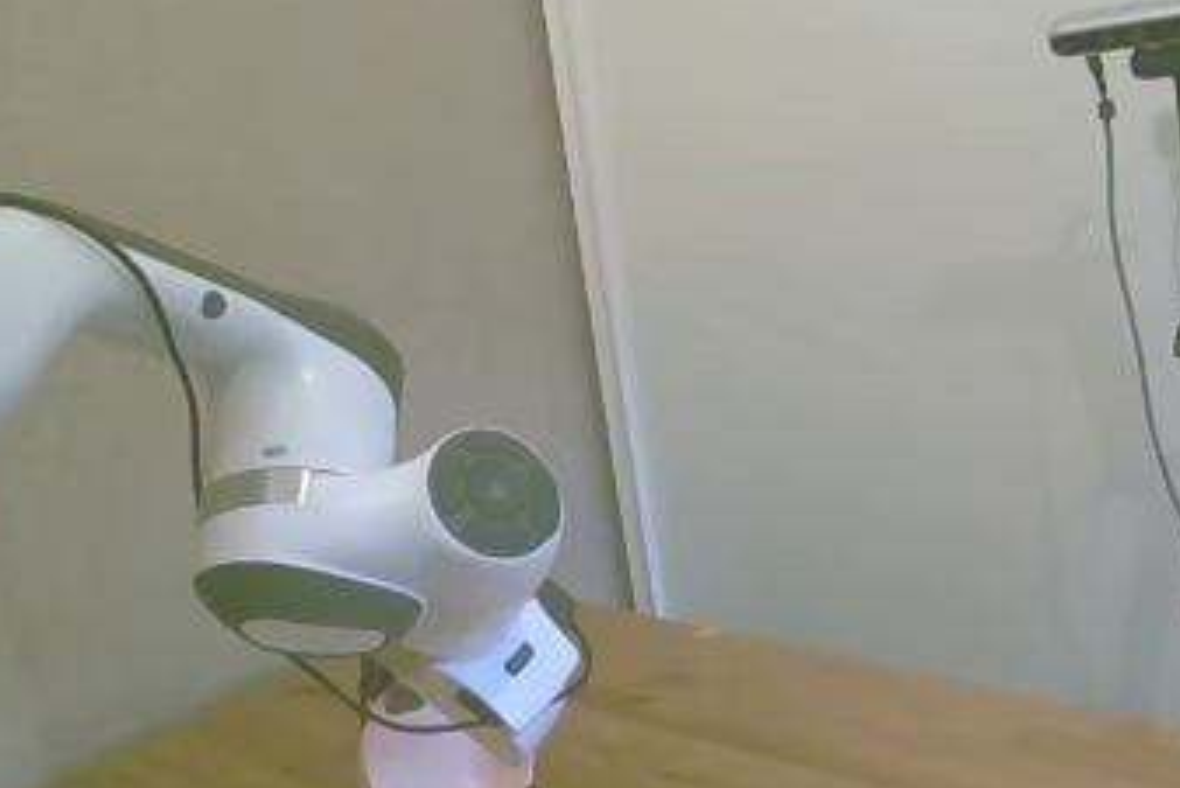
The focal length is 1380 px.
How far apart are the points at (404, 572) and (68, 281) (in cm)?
20.0
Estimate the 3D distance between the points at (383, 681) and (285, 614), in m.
0.262
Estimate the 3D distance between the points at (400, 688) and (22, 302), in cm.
42.3
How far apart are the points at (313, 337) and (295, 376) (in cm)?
2.3
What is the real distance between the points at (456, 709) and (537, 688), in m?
0.081
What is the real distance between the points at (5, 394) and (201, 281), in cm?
14.1
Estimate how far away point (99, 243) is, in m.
0.601
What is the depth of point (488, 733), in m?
0.837
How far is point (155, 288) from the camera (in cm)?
62.6
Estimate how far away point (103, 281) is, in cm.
59.3
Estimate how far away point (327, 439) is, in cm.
68.1
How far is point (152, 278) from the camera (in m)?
0.624
